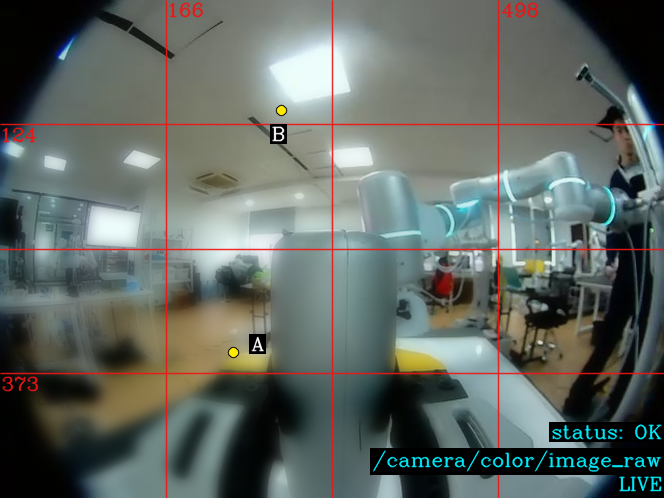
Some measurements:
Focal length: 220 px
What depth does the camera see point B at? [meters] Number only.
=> 1.92
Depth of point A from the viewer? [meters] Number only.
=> 2.07
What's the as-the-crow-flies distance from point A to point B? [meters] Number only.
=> 2.68
